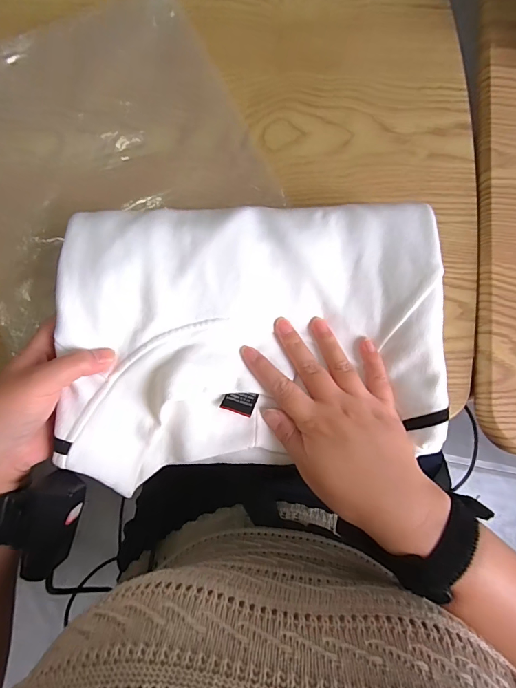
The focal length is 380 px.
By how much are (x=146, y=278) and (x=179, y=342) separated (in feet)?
0.177

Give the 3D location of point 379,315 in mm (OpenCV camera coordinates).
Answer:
(97, -23, 305)

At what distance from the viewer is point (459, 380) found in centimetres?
34.3

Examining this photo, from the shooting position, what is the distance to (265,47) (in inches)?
16.35

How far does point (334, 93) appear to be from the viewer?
0.402 meters

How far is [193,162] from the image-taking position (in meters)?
0.391

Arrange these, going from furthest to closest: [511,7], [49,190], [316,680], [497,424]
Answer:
1. [511,7]
2. [49,190]
3. [497,424]
4. [316,680]

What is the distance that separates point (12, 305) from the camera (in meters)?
0.358

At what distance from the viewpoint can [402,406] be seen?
0.985 ft

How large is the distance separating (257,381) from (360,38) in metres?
0.401

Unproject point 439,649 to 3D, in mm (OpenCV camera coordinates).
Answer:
(88, 147, 185)

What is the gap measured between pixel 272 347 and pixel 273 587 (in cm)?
16.3

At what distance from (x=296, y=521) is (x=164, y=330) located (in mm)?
258

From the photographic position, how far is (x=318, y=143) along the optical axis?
1.280 ft

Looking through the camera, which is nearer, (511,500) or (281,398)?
(281,398)

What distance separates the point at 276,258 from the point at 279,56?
0.267m

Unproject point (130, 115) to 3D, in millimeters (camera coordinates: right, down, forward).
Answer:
(-133, -239, 400)

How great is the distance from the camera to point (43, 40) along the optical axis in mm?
418

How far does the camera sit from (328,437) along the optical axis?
27.1 cm

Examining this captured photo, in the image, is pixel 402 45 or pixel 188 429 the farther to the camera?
pixel 402 45

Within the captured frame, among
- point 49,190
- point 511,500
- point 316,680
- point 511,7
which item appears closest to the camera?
point 316,680

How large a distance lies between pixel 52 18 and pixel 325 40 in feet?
0.993
